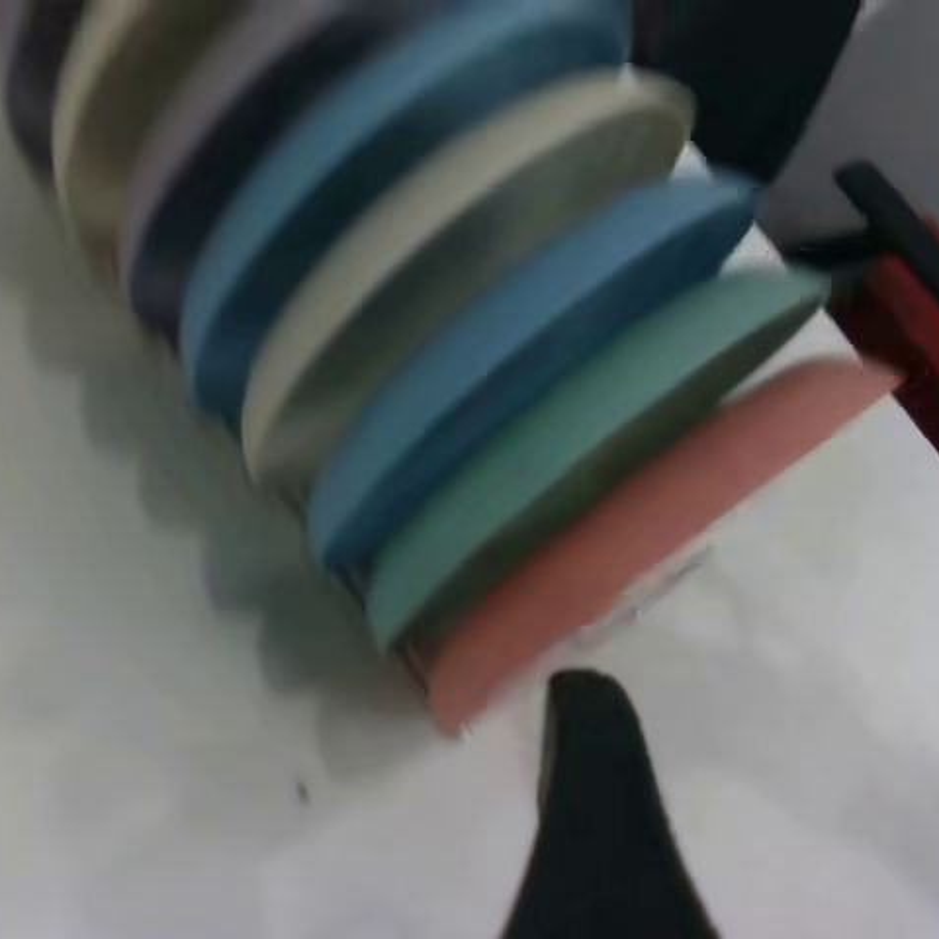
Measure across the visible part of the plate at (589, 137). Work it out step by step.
True size ≈ 17.3 cm
Edge pixels: (243, 427), (652, 77)
Size in pixels = √((652 - 243)² + (427 - 77)²) = 538 px
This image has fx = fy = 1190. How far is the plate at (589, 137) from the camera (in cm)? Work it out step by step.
Distance = focal length × true size / size in pixels = 1190 × 17.3 / 538 = 38.3 cm
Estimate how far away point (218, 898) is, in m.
0.40
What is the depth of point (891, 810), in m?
0.59
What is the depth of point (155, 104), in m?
0.41
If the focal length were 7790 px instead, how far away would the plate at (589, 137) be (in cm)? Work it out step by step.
Distance = focal length × true size / size in pixels = 7790 × 17.3 / 538 = 250.5 cm
